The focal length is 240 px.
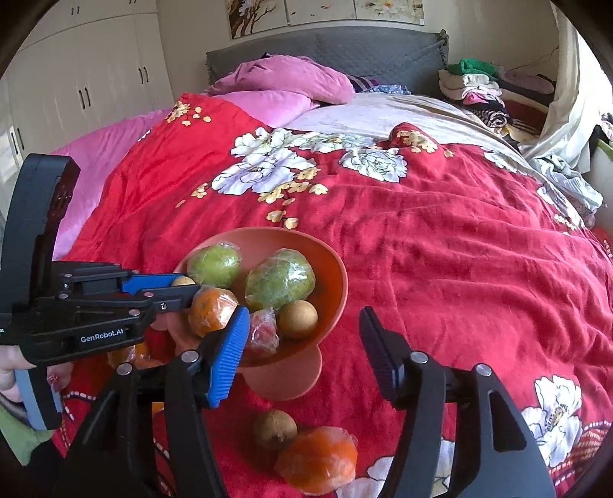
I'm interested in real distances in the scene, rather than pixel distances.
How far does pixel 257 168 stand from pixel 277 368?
0.301 m

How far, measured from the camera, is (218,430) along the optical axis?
4.41 inches

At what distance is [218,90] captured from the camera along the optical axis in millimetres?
759

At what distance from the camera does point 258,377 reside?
121 mm

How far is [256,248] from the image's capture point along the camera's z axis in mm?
214

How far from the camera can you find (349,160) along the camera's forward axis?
0.321 metres

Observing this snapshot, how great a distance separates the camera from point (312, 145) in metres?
0.408

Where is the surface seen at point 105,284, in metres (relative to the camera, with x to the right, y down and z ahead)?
(-0.157, 0.025, 0.135)

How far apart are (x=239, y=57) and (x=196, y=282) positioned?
224.9 cm

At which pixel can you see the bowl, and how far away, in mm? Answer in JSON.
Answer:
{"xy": [340, 268], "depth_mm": 168}

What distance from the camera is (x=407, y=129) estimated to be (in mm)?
379

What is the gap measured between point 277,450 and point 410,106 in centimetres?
116.8

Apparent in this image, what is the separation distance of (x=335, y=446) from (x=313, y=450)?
1.1 centimetres

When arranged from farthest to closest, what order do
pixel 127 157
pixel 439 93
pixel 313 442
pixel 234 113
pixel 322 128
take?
pixel 439 93, pixel 322 128, pixel 234 113, pixel 127 157, pixel 313 442

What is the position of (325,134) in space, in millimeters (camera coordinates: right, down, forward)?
(48, -266, 482)

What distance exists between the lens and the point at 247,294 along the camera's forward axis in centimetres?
15.8

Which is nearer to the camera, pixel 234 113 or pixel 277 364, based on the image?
pixel 277 364
